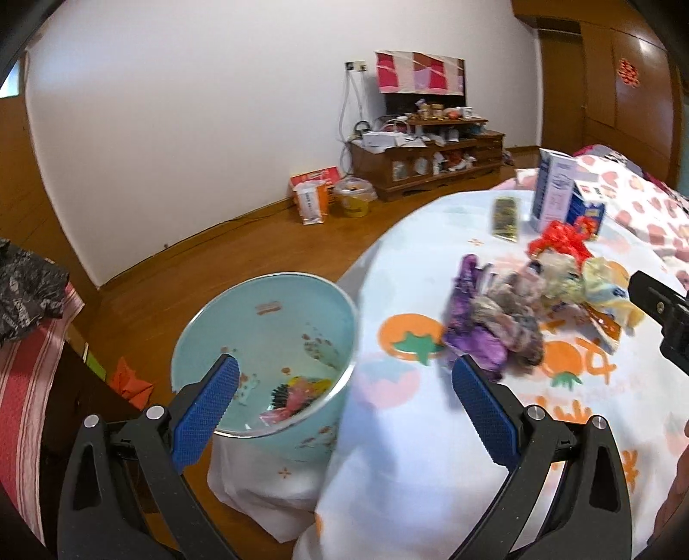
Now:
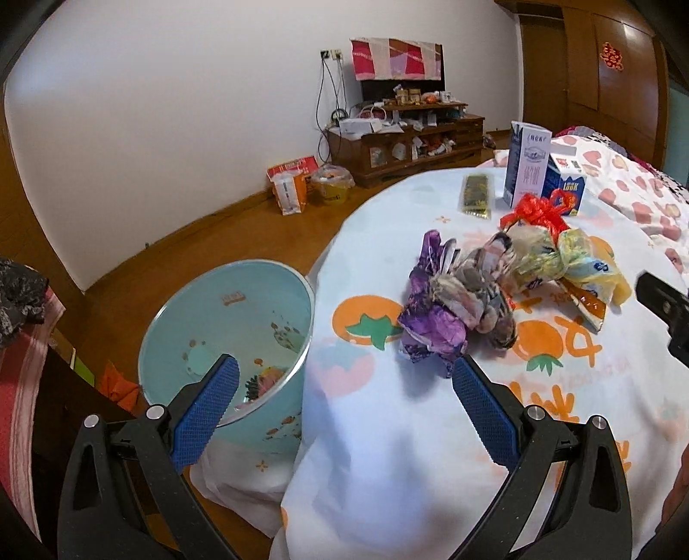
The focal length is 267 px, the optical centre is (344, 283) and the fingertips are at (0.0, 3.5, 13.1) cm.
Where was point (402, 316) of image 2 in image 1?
[446, 335]
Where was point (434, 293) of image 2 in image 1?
[476, 315]
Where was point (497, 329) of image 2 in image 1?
[528, 349]
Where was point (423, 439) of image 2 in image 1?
[461, 448]
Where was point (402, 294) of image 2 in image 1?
[442, 313]
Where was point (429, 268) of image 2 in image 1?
[467, 290]
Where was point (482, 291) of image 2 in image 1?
[516, 314]
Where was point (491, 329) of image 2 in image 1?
[523, 349]
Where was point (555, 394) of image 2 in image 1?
[575, 408]
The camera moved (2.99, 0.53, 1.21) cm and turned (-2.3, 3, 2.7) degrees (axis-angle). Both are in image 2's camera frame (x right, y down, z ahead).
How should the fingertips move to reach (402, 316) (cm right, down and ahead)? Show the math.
In image 1: (446, 335)
Lens distortion: too large to triangulate
Estimated depth ≈ 19.8 cm
Right of the camera = (x - centre x) × depth / focal length = (402 - 344) × 19.8 / 267 = 4.3 cm
Down from the camera = (y - centre y) × depth / focal length = (316 - 283) × 19.8 / 267 = 2.4 cm
From the fingertips = (right, down, depth) - fingertips = (4.3, 2.4, 19.8) - (0.0, 3.5, 13.1) = (4.3, -1.1, 6.7) cm
Would the fingertips close on that exact spot? no
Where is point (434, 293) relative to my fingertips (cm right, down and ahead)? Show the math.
In image 1: (476, 315)
Lens distortion: too large to triangulate
Estimated depth ≈ 17.8 cm
Right of the camera ≈ 6.2 cm
Down from the camera ≈ 0.7 cm
From the fingertips = (right, down, depth) - fingertips = (6.2, 0.7, 17.8) - (0.0, 3.5, 13.1) = (6.2, -2.8, 4.7) cm
Would the fingertips close on that exact spot? no
